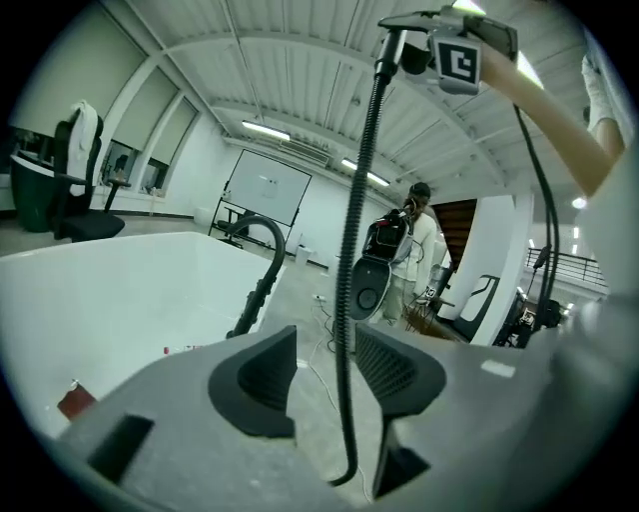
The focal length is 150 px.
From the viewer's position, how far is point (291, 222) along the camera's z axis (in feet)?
7.706

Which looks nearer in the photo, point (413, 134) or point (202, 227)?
point (413, 134)

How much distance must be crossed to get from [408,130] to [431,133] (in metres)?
0.357

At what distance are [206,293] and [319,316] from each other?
1246mm

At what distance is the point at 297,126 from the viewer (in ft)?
7.906

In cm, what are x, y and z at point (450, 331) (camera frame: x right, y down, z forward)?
(210.9, 131.5, 192.1)

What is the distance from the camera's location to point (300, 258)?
12.677 feet

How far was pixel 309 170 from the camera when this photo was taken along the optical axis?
4031mm

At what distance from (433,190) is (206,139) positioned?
5745mm

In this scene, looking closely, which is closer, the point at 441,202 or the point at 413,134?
the point at 413,134

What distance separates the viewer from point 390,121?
1764mm

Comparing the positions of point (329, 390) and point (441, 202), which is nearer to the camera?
point (329, 390)

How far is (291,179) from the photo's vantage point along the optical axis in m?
2.210

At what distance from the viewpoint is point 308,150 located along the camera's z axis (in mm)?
3280

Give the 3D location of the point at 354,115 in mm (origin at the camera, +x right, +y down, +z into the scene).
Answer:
(491, -2236, 1928)

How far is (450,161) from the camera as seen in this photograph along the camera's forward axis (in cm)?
189.4

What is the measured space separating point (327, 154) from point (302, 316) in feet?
11.300

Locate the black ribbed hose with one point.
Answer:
[360, 180]

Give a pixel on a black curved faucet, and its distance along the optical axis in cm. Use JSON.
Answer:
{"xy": [280, 250], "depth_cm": 35.7}
